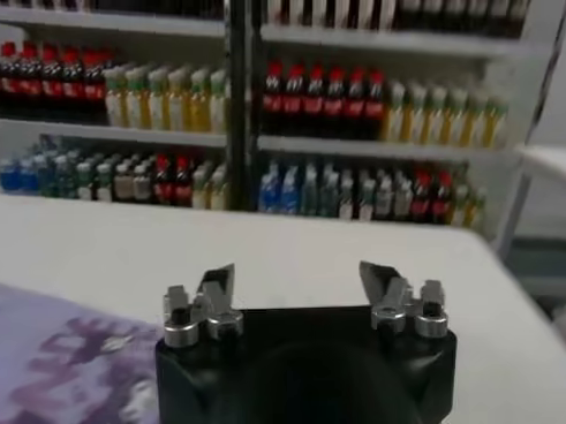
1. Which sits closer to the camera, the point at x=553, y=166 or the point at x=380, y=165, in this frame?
the point at x=553, y=166
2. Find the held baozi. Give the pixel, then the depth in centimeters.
not found
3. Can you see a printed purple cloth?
yes
